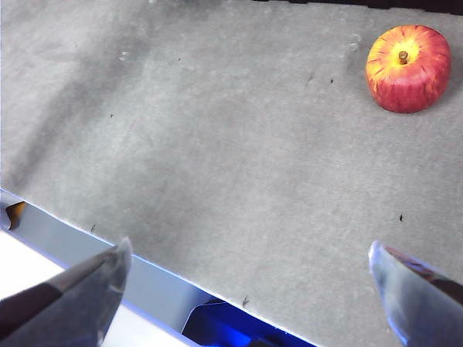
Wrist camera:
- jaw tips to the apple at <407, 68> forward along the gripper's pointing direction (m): 0.188
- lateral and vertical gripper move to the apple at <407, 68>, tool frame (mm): right by 127 and up by 57
